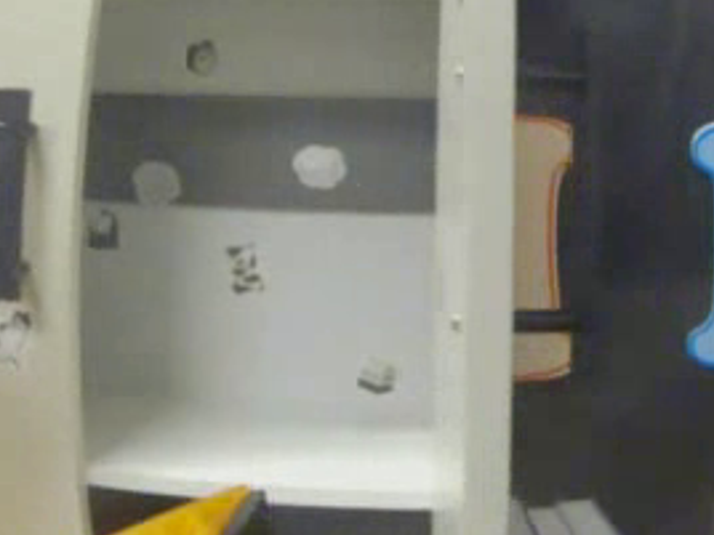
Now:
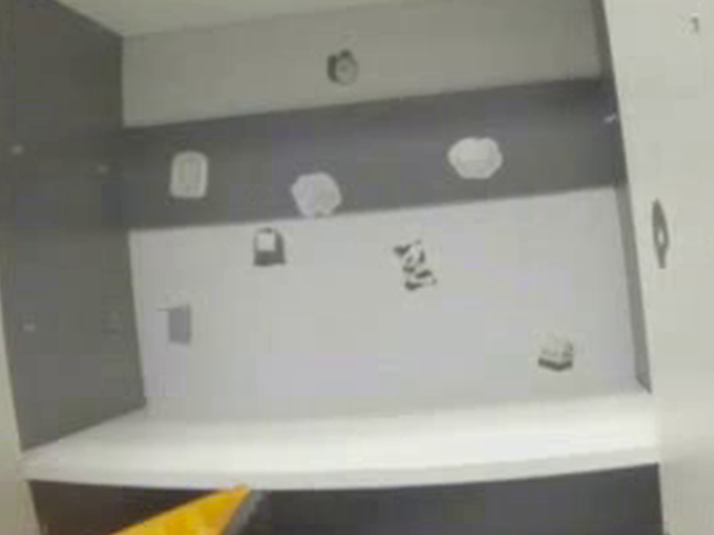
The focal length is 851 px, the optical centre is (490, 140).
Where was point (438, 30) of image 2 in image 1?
[302, 33]
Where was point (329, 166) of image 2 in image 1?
[173, 156]
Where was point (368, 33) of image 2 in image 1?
[232, 26]
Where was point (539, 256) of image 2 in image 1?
[369, 276]
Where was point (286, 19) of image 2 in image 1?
[155, 4]
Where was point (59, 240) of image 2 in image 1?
out of view
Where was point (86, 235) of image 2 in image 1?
out of view
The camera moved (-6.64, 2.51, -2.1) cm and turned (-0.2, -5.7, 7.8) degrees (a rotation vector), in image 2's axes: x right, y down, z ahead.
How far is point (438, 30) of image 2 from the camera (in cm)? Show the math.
Same point in image 1: (302, 33)
Lens distortion: too large to triangulate
Depth by eye ≈ 87.0 cm
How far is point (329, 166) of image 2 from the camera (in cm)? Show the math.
Same point in image 1: (173, 156)
Lens distortion: too large to triangulate
Depth by eye ≈ 86.4 cm
